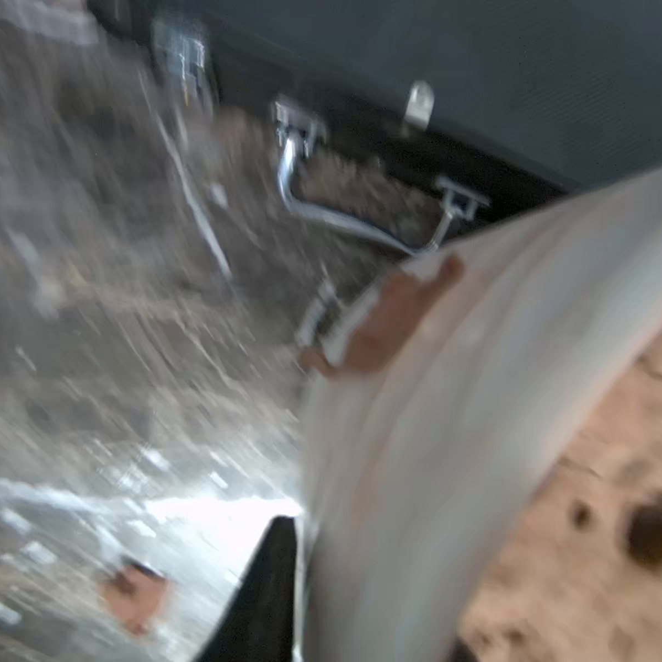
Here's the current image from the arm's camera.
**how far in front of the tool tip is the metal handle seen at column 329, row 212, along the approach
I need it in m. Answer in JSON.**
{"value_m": 0.156}

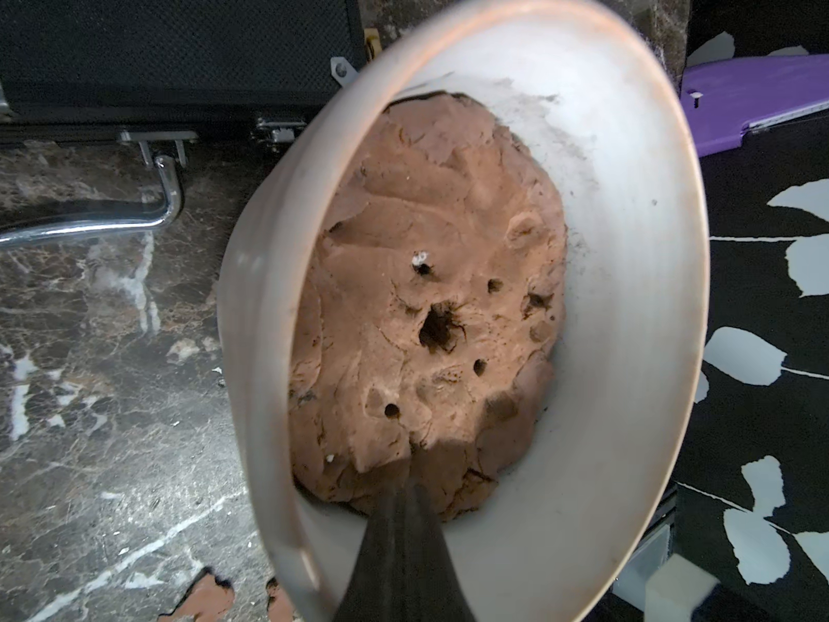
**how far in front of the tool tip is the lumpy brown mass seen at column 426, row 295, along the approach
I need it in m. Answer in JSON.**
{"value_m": 0.047}

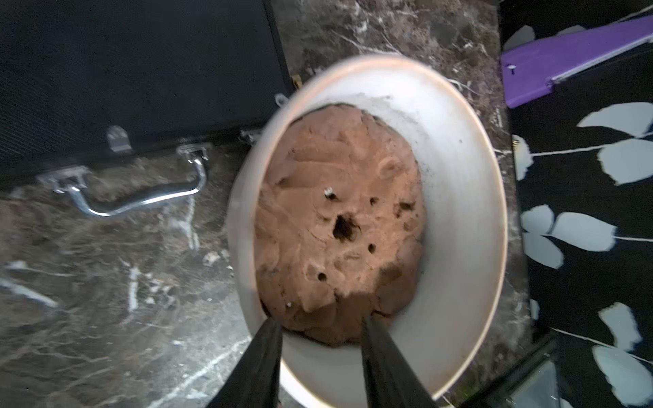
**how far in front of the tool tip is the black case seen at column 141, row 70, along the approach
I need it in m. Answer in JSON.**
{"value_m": 0.136}

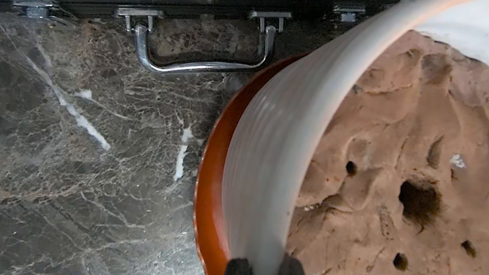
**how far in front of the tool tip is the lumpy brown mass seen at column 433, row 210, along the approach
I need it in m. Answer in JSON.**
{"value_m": 0.036}

